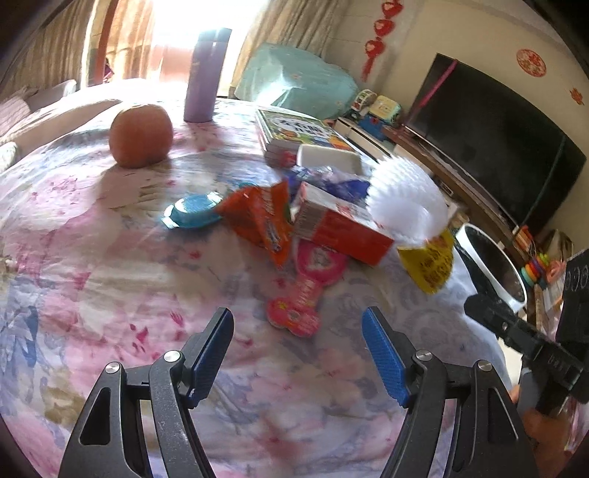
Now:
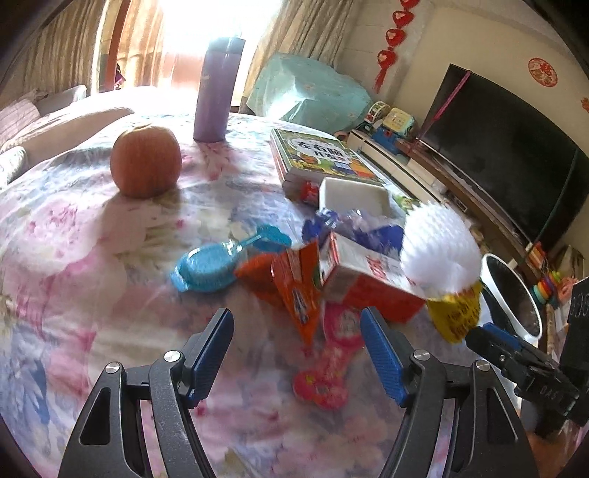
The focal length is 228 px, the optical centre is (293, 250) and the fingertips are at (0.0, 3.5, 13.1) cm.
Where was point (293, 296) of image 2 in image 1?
[266, 227]
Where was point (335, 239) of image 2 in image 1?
[306, 186]
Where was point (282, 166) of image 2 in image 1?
[264, 139]
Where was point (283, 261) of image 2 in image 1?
[258, 198]
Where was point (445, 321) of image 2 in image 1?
[419, 269]
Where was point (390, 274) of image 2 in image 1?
[358, 218]
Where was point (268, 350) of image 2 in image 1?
[245, 280]
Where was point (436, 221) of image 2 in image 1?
[398, 170]
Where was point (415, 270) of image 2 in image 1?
[381, 212]
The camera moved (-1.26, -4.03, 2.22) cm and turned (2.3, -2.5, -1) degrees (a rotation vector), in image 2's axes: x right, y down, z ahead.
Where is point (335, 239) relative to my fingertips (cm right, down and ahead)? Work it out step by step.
Match in image 1: (306, 186)
Lens distortion: small
With the camera's turn undone = (306, 186) rotated by (-2.3, 2.5, 1) degrees = (317, 196)
Parallax in y = 196 - 239 = -43 px
Pixels from centre = 196 - 250 = -54 px
Depth = (focal length * move down - pixels from centre * move ahead) / parallax = (228 * (-4.03) - (-54) * 2.22) / (-43) = (-918.84 - (-119.88)) / (-43) = -798.96 / (-43) = 18.6 cm
Right of the camera = (x - centre x) * depth / focal length = (335 - 293) * 18.6 / 228 = 3.4 cm
Down from the camera = (y - centre y) * depth / focal length = (239 - 250) * 18.6 / 228 = -0.9 cm
Offset = (right, down, depth) - fingertips = (3.4, -0.9, 18.6) - (0.0, 3.5, 13.1) = (3.4, -4.4, 5.5) cm
Between the fingers? no
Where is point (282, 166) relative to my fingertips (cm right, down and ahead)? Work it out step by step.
Match in image 1: (264, 139)
Lens distortion: too large to triangulate
Depth ≈ 30.6 cm
Right of the camera ≈ -1.6 cm
Down from the camera ≈ -11.9 cm
Offset = (right, down, depth) - fingertips = (-1.6, -11.9, 30.6) - (0.0, 3.5, 13.1) = (-1.6, -15.4, 17.5) cm
Between the fingers? no
